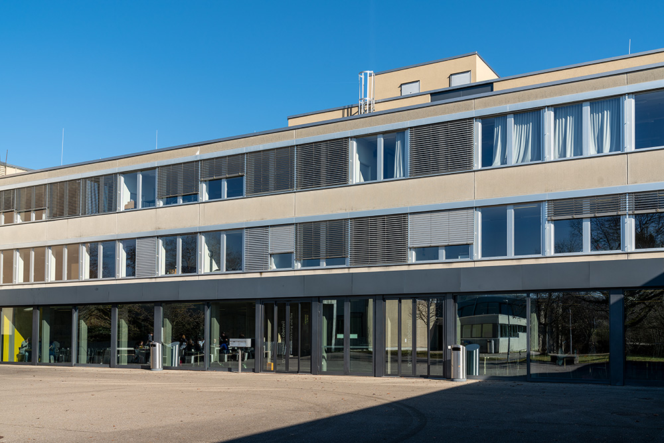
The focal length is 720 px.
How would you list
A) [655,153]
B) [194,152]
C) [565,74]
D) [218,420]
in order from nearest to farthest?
[218,420]
[655,153]
[565,74]
[194,152]

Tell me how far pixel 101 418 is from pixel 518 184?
14266 mm

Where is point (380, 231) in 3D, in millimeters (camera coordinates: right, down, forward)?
(1679, 347, 25172)

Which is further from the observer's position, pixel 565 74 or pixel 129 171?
pixel 129 171

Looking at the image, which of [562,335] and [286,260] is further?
[286,260]

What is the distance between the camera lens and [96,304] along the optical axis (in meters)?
32.3

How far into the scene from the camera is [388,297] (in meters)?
24.8

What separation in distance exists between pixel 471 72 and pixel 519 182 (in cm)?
1175

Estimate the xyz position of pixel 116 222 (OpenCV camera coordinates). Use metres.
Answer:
(-9.54, 0.06, 31.97)

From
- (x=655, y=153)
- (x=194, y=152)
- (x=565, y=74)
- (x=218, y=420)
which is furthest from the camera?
(x=194, y=152)

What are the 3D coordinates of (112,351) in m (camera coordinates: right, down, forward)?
(-9.62, 5.71, 31.64)

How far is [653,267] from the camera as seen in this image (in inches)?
798

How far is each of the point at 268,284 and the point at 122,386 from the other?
7.11 metres

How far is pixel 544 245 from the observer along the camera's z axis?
22.0 m

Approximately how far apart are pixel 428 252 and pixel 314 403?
29.9 feet

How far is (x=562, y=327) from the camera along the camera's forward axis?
2177 centimetres

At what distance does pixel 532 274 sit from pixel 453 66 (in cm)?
1451

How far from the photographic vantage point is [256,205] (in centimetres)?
2803

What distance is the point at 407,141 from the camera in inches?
982

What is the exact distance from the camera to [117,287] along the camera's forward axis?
1233 inches

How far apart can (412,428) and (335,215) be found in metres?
13.9

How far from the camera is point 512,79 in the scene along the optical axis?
1033 inches
